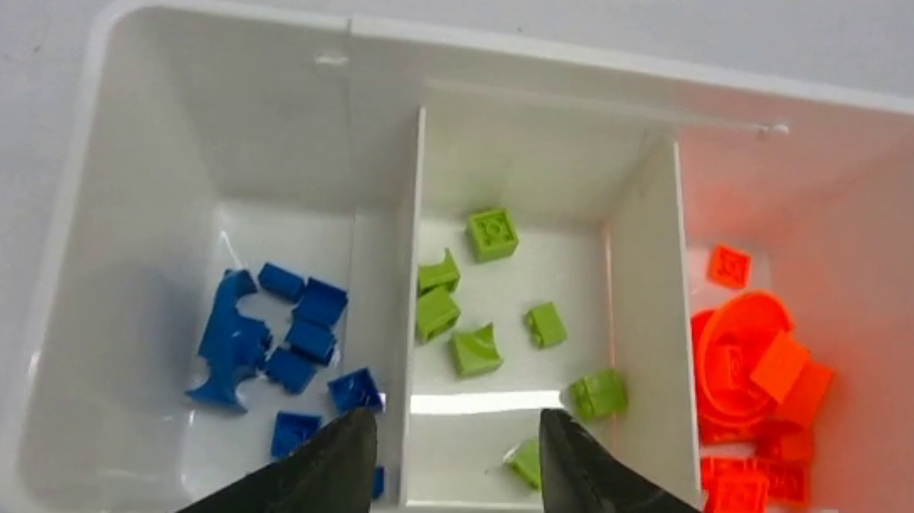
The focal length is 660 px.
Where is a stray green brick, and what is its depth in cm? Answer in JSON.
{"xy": [490, 227], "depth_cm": 26.4}
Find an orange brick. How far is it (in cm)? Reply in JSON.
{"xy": [781, 362], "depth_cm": 23.9}
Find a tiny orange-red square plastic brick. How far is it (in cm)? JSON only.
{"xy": [729, 264], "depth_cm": 28.9}
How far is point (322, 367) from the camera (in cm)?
24.7
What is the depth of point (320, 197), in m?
0.26
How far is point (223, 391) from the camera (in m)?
0.22
